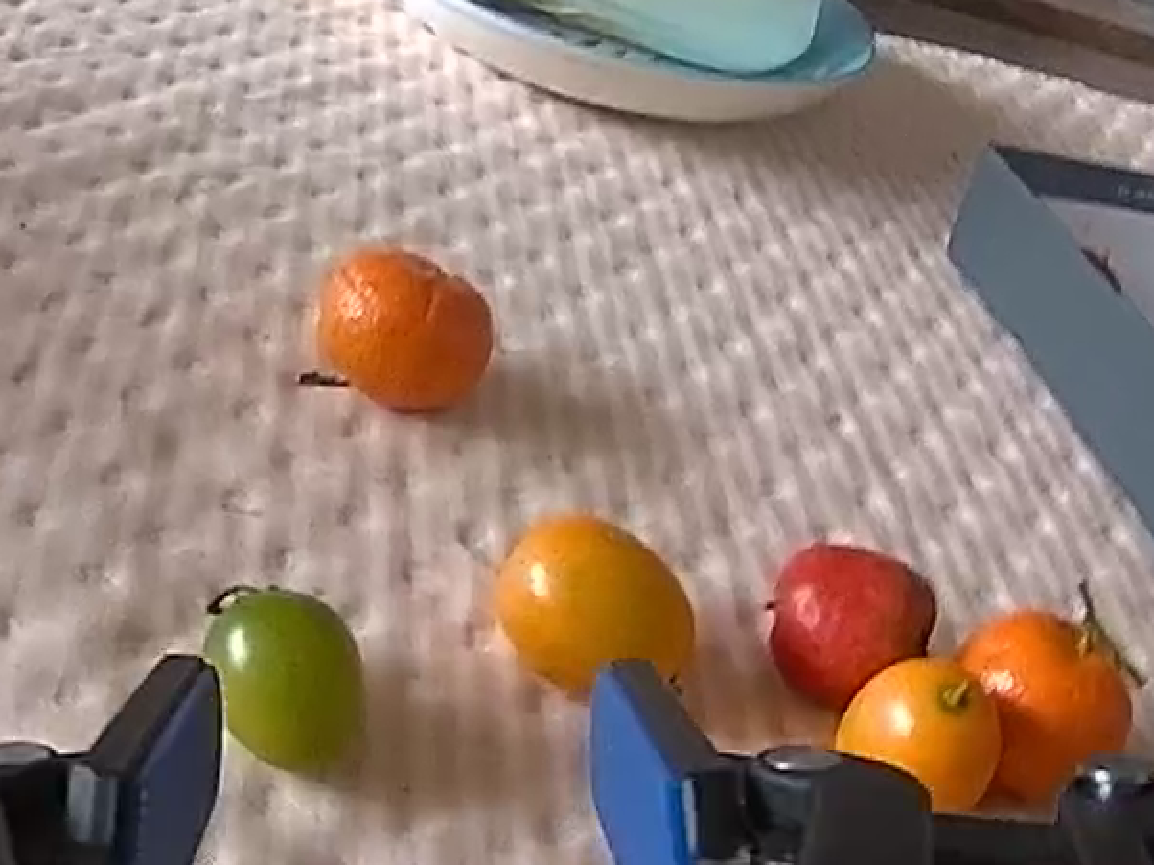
Prompt: Looking at the picture, what's the actual width of the orange located at 407,336? Reply in plain English.
Response: 4.2 centimetres or so.

Prompt: depth from camera for the orange located at 407,336
Reply in plain English.
Response: Depth: 32.1 centimetres.

Prompt: The green fruit located at 278,647 is how far from the camera? Reply in plain English.
Response: The green fruit located at 278,647 sits about 23.7 centimetres away.

Prompt: Based on this photo, what's the distance between the green fruit located at 278,647 and the orange located at 407,336? Reply in plain English.
Response: They're about 10.2 centimetres apart.

